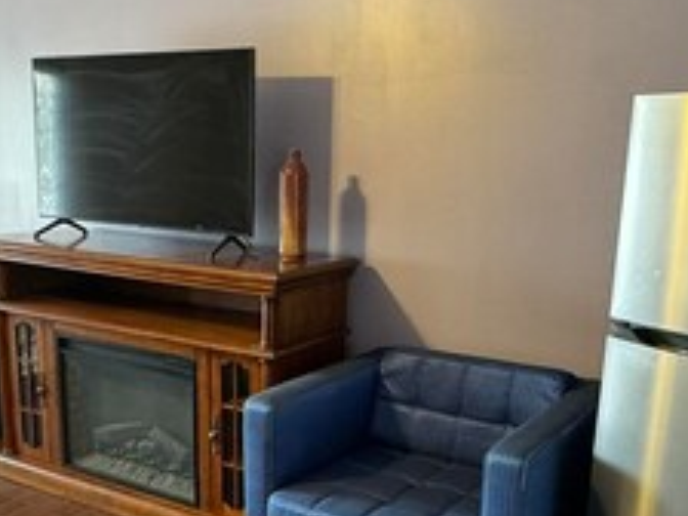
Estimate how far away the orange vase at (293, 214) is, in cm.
280.9
